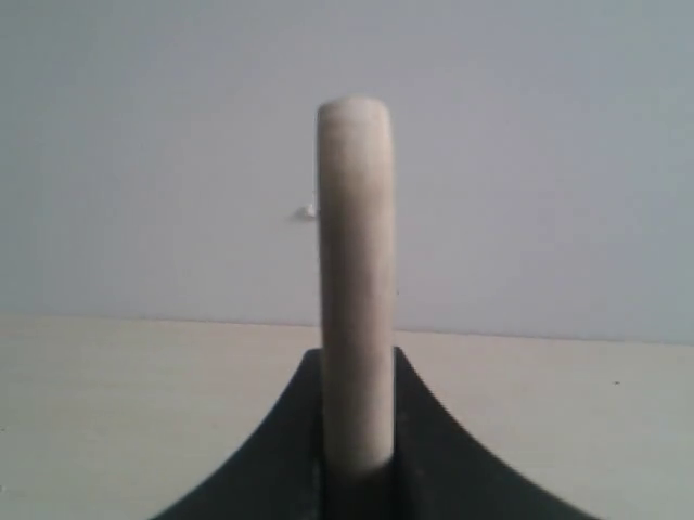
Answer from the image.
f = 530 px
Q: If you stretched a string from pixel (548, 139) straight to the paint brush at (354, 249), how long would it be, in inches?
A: 17 inches
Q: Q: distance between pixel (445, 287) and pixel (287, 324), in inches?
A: 6 inches
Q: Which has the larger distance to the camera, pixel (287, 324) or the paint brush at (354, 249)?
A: pixel (287, 324)
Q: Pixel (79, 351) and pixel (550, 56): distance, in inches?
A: 19 inches
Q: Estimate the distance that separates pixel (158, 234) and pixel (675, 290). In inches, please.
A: 19 inches
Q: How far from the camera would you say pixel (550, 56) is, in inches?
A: 16 inches
